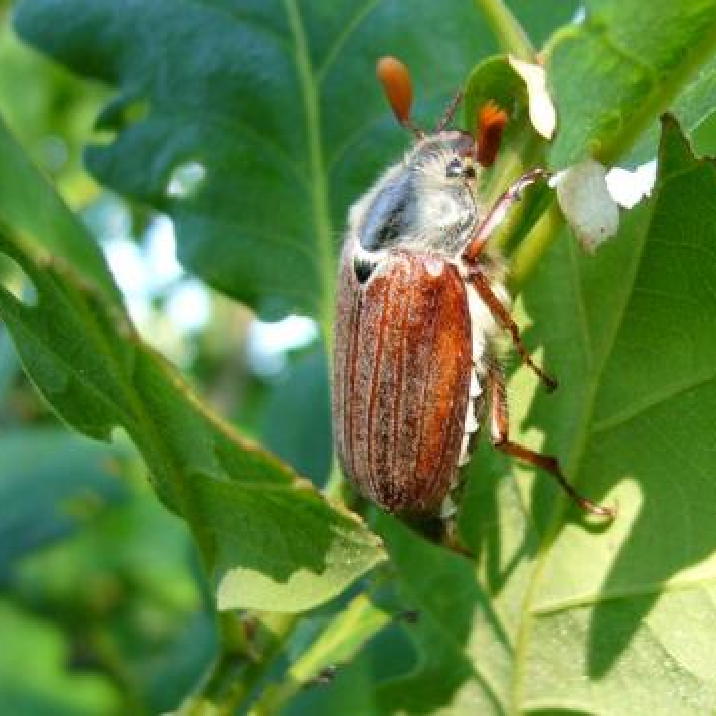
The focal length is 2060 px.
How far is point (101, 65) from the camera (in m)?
0.143
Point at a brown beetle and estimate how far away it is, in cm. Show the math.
Location: (425, 320)
Edge pixels: (405, 71), (421, 521)
Span in pixels = √((421 - 405)² + (521 - 71)²) = 450 px
Real span ≈ 3.2 cm
Depth = focal length · real span / span in pixels = 2060 · 3.2 / 450 = 14.6 cm
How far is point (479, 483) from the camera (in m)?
0.127
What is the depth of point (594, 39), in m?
0.106
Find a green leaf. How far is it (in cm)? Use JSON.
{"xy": [674, 467], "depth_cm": 11.5}
